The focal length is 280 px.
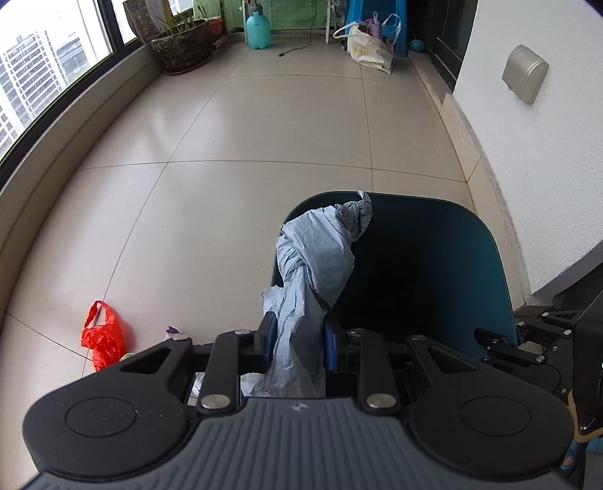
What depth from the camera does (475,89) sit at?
59.2cm

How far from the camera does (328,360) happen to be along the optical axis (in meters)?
0.104

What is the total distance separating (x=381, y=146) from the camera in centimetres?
74.8

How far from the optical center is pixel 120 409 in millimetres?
49

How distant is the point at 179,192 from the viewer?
0.684m

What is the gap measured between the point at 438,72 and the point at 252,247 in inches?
46.66

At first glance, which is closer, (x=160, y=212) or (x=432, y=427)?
(x=432, y=427)

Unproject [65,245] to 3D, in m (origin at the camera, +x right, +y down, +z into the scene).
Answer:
(-0.683, -0.011, 0.618)

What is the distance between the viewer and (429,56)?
1.097 meters

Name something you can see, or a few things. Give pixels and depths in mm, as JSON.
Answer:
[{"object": "knotted blue-grey plastic bag", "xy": [317, 260], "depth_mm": 126}, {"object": "teal bin", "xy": [486, 264], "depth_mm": 246}]

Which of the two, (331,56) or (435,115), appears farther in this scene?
(331,56)

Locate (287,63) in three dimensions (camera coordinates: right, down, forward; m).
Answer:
(-0.050, -0.859, 1.095)

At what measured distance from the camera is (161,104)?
0.965 metres

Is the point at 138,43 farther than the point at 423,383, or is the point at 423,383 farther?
the point at 138,43

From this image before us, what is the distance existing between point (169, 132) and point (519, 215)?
3.419 feet

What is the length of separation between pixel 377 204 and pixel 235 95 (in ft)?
3.005

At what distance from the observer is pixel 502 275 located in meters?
0.219

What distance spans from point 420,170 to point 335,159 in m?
0.233
